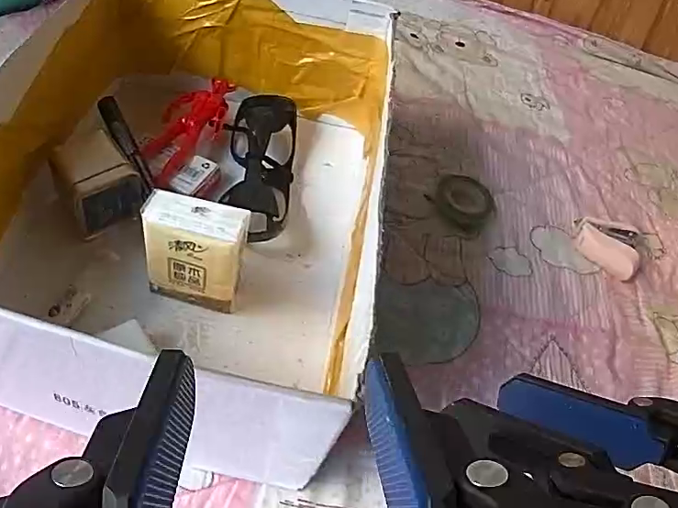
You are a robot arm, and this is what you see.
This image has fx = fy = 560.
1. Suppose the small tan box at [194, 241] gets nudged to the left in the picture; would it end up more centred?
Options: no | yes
no
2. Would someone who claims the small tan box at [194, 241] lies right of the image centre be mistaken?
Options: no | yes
yes
